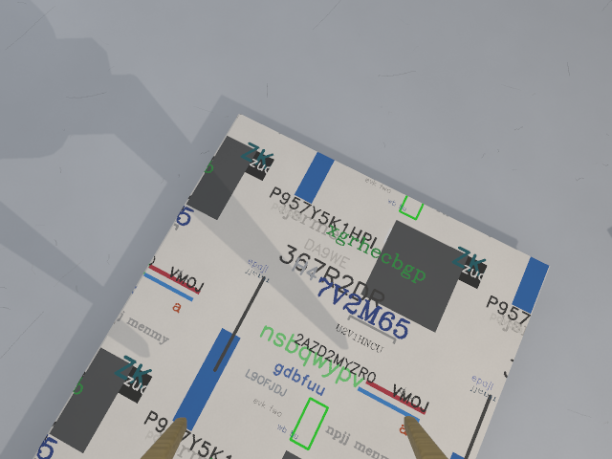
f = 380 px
<question>Tell me the sideways offset of the spot at (26, 261) relative to the end effector. I need it in inches. No need to be exact. Just the number. Positive means right.</question>
<answer>-5</answer>
<question>Based on the hand-eye camera, up or down to aim at the book?</question>
<answer>up</answer>
<question>Looking at the wrist camera feed, what's the up/down separation between the spot at (262, 267) and the gripper's pointing line? I need it in inches. No need to be exact. Just the number. Use signs: + is down.</question>
<answer>-2</answer>
